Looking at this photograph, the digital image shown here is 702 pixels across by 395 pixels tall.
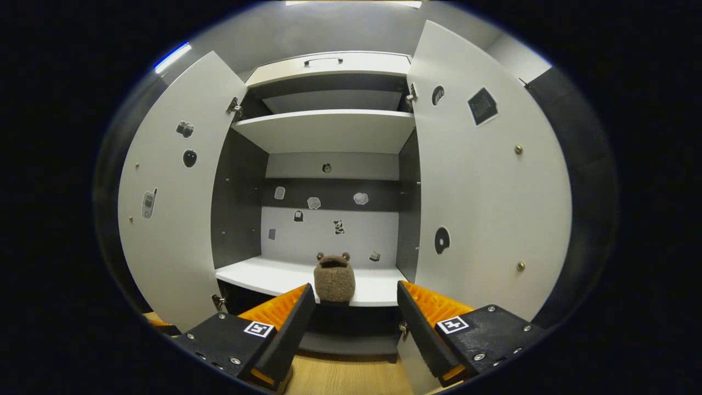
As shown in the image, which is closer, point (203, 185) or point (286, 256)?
point (203, 185)

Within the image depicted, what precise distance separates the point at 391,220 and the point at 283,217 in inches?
15.18

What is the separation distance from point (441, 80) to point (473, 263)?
28.9 centimetres

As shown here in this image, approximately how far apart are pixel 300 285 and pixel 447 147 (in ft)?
1.414

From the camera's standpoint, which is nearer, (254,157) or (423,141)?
(423,141)

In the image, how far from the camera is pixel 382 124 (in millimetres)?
416

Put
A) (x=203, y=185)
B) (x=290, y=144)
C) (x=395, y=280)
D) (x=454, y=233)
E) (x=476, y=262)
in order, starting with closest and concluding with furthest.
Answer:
(x=476, y=262) < (x=454, y=233) < (x=203, y=185) < (x=395, y=280) < (x=290, y=144)

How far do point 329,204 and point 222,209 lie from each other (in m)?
0.351

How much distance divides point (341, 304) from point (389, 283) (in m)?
0.184

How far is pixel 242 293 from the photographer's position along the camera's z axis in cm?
40.6

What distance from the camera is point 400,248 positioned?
0.538 meters

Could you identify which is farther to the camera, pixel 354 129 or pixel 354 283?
pixel 354 129

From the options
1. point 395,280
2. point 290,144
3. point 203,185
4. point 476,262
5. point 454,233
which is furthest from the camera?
point 290,144

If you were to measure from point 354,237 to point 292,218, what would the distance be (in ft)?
0.758

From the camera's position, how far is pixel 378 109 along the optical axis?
56.6 cm

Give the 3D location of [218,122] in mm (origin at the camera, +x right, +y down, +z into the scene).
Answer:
(-327, -222, 291)

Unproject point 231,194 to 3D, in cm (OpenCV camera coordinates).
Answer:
(-34.3, -2.4, 41.2)

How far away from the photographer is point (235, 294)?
14.46 inches

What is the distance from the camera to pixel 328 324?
1.335 ft

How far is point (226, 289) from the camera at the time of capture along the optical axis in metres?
0.335

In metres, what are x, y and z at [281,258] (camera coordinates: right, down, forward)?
(-0.264, 0.238, 0.586)

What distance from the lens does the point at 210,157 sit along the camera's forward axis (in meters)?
0.297

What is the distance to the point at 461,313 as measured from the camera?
7.3 centimetres
